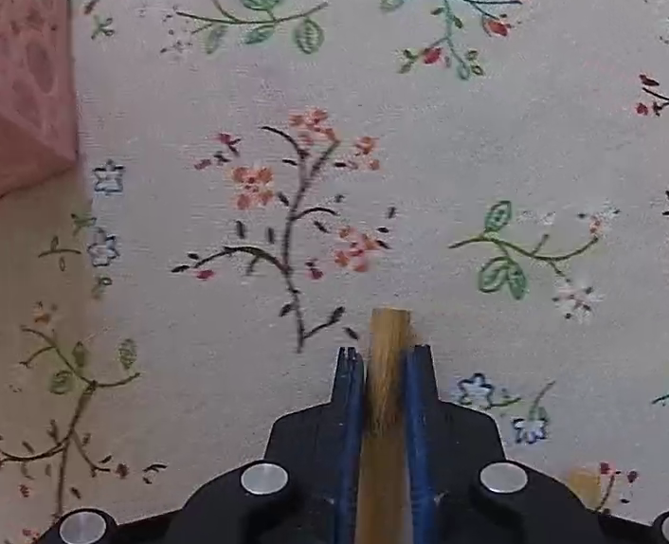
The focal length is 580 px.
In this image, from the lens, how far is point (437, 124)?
0.446 feet

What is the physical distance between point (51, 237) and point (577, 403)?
0.452 ft

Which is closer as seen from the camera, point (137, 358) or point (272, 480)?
point (272, 480)

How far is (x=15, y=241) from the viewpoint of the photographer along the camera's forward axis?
0.14 meters

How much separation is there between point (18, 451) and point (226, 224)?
8.6cm

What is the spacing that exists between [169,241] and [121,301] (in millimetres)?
19

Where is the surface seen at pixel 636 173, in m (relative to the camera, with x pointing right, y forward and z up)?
(0.075, 0.130, 0.024)

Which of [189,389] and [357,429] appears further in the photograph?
[189,389]

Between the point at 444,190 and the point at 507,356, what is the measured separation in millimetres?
41

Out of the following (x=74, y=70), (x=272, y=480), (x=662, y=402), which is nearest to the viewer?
(x=272, y=480)

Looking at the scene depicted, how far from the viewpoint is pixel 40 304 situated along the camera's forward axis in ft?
0.46

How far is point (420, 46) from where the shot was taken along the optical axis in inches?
5.46

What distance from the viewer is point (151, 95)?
0.472ft

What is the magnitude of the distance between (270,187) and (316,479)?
7.4 cm

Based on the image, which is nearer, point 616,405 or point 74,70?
point 616,405

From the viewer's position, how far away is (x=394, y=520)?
0.13 metres

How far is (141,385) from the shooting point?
0.14 meters

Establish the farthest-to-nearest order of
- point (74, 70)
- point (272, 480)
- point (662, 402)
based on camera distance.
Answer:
1. point (74, 70)
2. point (662, 402)
3. point (272, 480)

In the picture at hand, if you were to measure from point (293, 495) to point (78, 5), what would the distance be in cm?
14.9

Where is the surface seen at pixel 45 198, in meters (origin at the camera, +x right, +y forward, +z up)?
(-0.079, 0.143, 0.018)

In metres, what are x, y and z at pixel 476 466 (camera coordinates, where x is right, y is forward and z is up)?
(0.022, 0.088, -0.031)

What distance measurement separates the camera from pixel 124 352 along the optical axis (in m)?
0.14

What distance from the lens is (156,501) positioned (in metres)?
0.13
